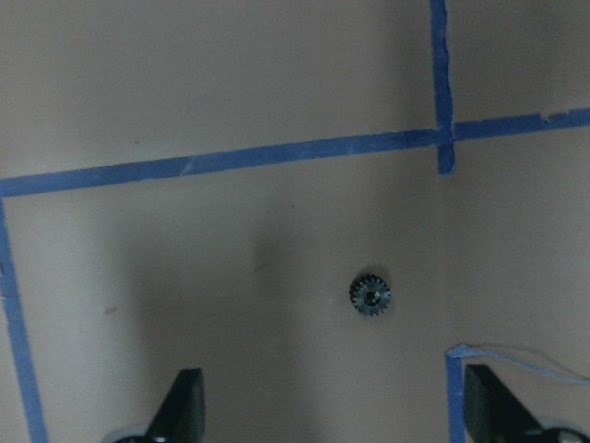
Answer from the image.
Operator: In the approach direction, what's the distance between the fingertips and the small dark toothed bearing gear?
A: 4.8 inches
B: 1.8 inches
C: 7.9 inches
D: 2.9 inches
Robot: D
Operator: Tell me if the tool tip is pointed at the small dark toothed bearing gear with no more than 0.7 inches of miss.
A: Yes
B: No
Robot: B
